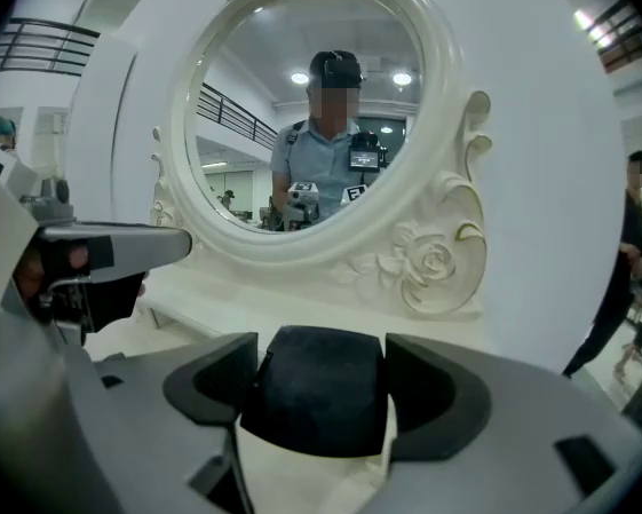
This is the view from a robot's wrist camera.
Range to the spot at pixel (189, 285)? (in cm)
26.5 centimeters

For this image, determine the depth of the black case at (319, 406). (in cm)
7.4 centimeters

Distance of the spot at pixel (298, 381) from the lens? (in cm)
8.4 centimeters

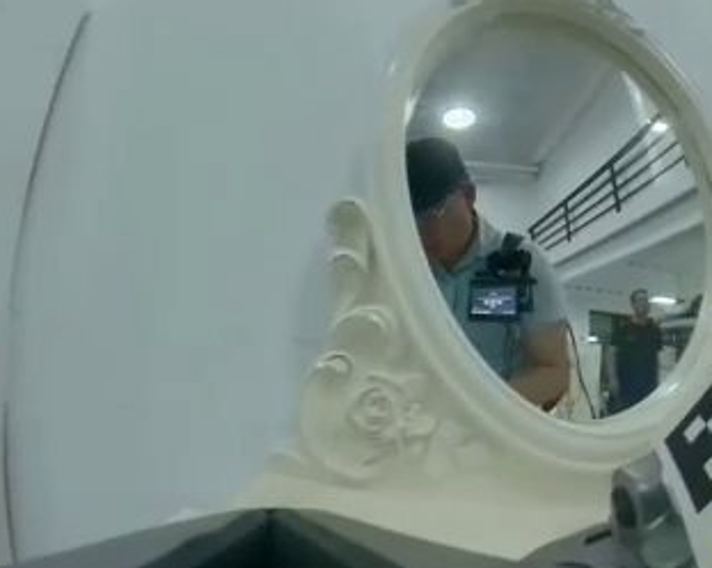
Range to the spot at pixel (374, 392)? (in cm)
34.1 centimeters

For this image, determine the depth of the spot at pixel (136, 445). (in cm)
41.3 centimeters

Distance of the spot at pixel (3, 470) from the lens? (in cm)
41.5 centimeters

